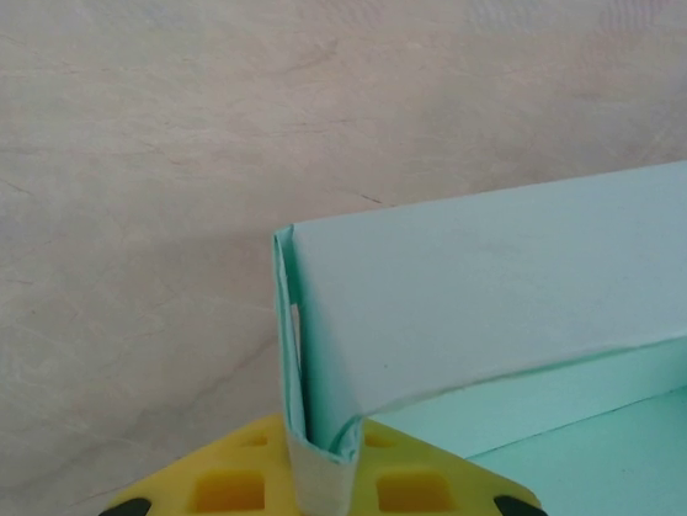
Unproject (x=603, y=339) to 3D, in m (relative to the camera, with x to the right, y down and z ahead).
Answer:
(0.036, 0.011, 0.068)

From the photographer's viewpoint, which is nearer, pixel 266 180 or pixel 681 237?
pixel 681 237

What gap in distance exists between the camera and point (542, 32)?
0.370 m

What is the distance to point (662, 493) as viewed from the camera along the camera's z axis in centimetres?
15.4

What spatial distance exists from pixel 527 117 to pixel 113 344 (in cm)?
25.6

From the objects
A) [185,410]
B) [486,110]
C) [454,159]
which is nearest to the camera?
[185,410]

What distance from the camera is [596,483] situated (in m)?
0.155

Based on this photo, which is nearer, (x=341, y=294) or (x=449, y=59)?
(x=341, y=294)

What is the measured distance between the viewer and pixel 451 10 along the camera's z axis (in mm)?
367

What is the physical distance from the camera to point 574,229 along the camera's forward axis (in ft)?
0.290

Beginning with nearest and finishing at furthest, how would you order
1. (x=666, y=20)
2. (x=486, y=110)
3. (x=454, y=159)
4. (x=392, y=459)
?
(x=392, y=459) → (x=454, y=159) → (x=486, y=110) → (x=666, y=20)

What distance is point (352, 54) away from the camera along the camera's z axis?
11.94 inches

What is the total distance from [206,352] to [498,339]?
0.121 meters

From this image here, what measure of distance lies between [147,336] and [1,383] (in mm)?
46

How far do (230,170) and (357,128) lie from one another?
0.246 ft

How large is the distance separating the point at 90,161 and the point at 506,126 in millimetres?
222

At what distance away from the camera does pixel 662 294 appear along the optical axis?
0.076m

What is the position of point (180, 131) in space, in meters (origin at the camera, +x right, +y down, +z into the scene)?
(-0.080, -0.062, 0.232)

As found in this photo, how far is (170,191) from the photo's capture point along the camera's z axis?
0.207 m

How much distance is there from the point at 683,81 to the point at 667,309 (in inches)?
14.66

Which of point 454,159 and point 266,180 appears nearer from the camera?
point 266,180

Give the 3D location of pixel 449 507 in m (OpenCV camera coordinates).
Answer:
(0.014, 0.033, 0.064)

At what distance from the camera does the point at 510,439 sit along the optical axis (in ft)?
0.513
